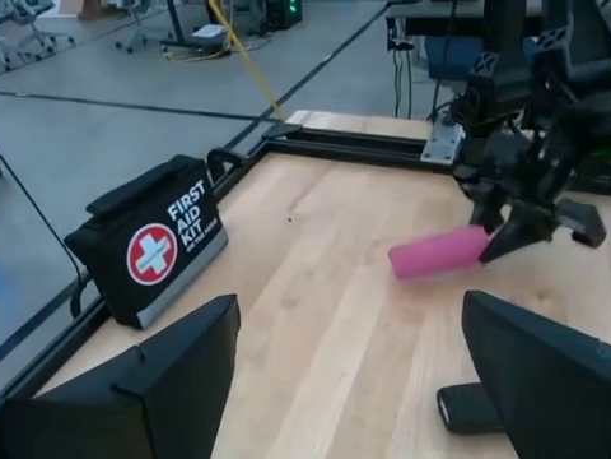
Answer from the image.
What is the remaining forward travel for the fingers to reach the pink roll in cm? A rough figure will do. Format: JSON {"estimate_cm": 32}
Is it a move to the right to line the TCP up with the pink roll? Format: JSON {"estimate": true}
